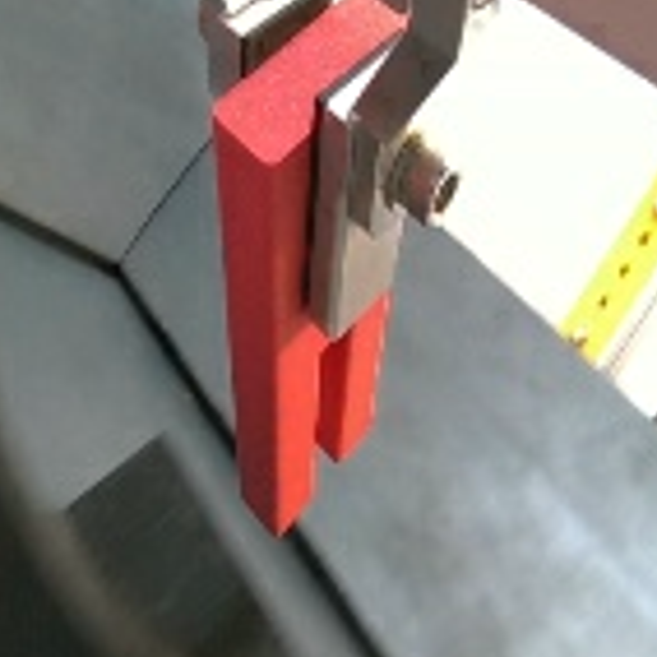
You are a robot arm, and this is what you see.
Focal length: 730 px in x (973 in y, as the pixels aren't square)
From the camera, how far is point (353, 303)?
14.2 centimeters
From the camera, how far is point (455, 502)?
37.6 centimeters
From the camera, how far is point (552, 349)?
44.3 centimeters
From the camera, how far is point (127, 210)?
48.0 centimeters
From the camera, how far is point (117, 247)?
47.1 centimeters
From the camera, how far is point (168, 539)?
23.0 centimeters
